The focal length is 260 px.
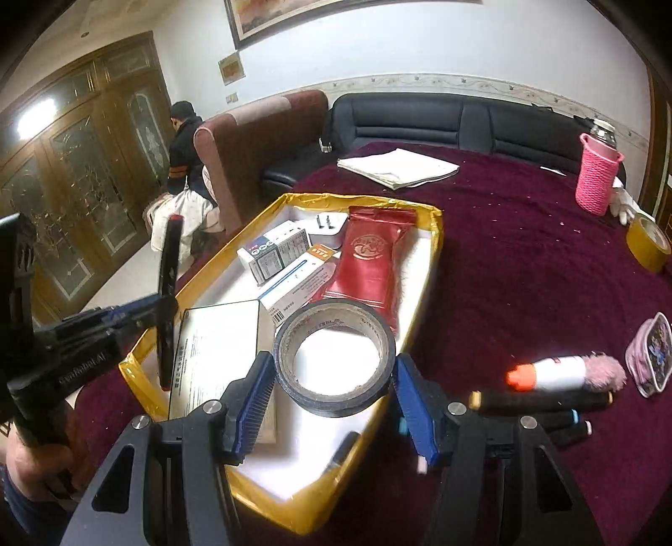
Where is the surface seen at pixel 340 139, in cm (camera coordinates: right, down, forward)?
(5.4, -92.9, 140.1)

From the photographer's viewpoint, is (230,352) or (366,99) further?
(366,99)

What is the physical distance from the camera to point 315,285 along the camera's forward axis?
0.260 metres

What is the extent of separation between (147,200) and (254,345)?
3.137 metres

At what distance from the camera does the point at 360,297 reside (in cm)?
22.0

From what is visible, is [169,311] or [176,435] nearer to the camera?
[176,435]

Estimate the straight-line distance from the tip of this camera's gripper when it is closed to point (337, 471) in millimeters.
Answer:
63

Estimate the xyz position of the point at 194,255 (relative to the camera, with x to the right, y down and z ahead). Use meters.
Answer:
(-0.977, -0.243, 1.643)

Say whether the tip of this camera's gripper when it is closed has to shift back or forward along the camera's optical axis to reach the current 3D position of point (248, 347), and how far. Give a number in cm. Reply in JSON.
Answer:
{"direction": "forward", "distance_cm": 4.0}

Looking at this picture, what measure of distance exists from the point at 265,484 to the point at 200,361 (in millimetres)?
100

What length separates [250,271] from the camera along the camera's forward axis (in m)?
0.275

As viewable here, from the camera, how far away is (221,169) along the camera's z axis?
1.110 m

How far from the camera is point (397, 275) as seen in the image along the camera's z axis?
243 mm

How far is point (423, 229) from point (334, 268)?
0.118m

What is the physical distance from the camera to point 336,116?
4.457ft

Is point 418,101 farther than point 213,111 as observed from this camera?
No

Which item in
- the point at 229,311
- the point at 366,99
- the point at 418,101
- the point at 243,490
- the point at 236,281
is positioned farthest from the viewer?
the point at 366,99

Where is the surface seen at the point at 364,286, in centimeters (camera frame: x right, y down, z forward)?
(2.9, -0.3, 22.5)

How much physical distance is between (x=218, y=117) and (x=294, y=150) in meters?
0.555

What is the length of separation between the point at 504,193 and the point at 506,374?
339 mm

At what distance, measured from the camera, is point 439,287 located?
0.243 m

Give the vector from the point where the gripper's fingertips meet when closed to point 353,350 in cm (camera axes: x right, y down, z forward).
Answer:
(1.6, 1.3, 7.8)

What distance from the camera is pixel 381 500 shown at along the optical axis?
0.124m

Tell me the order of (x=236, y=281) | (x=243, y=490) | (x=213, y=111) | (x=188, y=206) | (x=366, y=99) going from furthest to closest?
(x=213, y=111) > (x=188, y=206) > (x=366, y=99) > (x=236, y=281) > (x=243, y=490)

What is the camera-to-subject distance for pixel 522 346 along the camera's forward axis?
177 millimetres

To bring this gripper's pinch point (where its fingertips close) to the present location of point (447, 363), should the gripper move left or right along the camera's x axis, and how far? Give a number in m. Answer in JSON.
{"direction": "right", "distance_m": 0.091}

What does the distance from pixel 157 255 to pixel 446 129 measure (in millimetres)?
2590
